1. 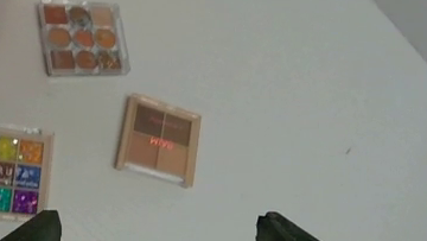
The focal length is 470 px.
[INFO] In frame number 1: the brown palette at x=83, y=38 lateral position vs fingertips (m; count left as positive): 0.065
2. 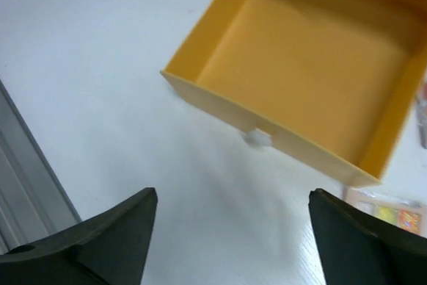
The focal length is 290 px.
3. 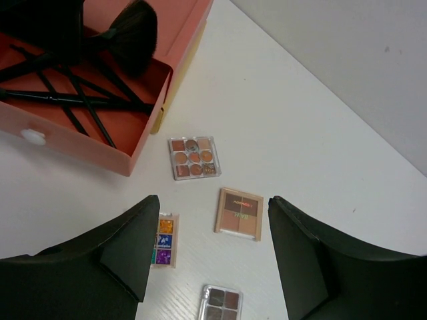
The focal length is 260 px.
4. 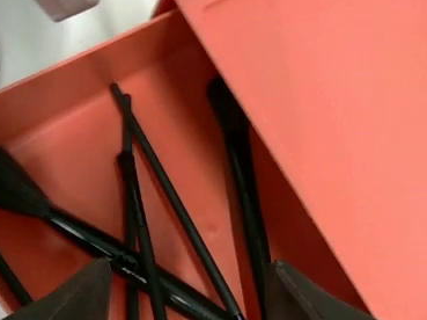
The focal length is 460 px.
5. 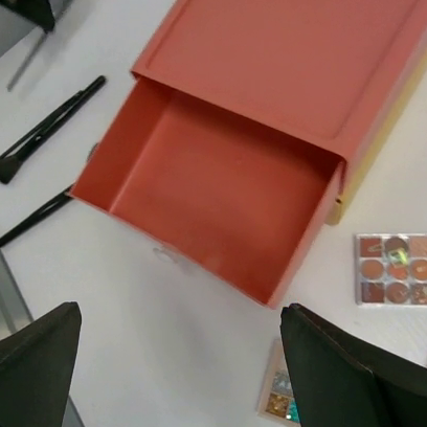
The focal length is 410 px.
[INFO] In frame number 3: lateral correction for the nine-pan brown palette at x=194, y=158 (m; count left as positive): 0.032
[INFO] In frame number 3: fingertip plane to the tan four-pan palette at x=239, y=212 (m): 0.119
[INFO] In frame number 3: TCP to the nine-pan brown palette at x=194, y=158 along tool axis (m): 0.188
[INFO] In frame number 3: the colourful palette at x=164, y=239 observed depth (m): 0.341
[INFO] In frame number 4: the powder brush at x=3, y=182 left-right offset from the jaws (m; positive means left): 0.076
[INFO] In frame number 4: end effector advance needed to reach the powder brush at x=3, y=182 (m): 0.050
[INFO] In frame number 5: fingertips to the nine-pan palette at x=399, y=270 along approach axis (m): 0.145
